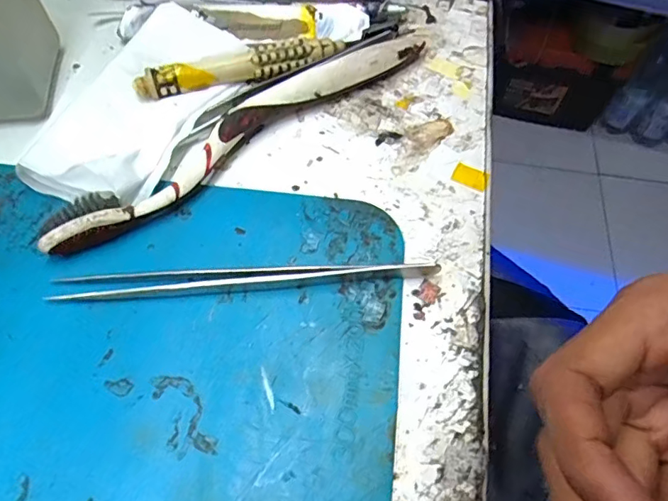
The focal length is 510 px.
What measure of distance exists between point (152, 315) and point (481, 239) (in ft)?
0.394

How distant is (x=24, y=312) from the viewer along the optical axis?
0.553 ft

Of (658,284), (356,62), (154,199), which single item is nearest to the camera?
(658,284)

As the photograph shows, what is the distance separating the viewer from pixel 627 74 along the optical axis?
118.6 cm

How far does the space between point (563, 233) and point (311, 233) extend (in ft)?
4.286

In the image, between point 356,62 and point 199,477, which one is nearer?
point 199,477

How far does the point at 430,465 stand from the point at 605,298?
115.6 centimetres

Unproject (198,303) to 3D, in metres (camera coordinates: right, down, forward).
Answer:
(-0.046, 0.018, 0.172)

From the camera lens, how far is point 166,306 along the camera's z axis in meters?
0.172

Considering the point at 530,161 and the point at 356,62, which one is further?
the point at 530,161

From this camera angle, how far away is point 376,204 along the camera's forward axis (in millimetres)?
196

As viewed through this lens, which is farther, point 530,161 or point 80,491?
point 530,161

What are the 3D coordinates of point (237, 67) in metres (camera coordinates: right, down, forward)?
(-0.042, -0.079, 0.220)

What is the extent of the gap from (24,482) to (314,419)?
8.4 cm

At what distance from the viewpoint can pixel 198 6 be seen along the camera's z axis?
24.0 centimetres

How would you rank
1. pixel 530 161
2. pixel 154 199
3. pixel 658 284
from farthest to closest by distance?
pixel 530 161, pixel 154 199, pixel 658 284

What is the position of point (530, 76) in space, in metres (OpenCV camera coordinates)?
(0.493, -0.436, 1.271)

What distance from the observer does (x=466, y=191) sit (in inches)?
7.84

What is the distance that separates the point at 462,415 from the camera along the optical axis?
0.155 m

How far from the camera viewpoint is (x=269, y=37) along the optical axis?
23.9 centimetres

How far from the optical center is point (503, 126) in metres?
1.385

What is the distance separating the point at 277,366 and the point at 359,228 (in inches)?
2.32

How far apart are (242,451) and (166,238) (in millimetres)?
81
